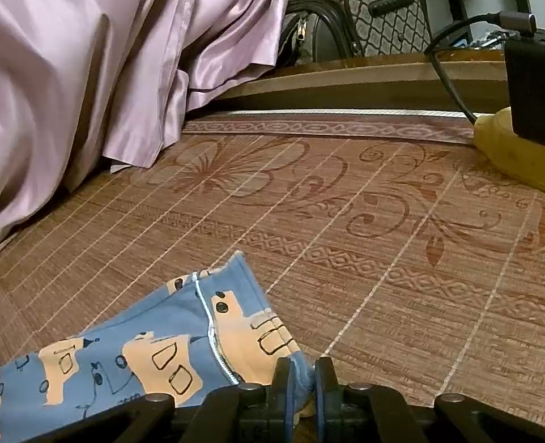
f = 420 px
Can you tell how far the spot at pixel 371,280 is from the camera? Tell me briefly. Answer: 23 centimetres from the camera.
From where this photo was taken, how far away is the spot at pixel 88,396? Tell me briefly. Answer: I'd estimate 19 centimetres.
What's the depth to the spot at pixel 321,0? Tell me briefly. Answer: The spot at pixel 321,0 sits about 52 centimetres away.
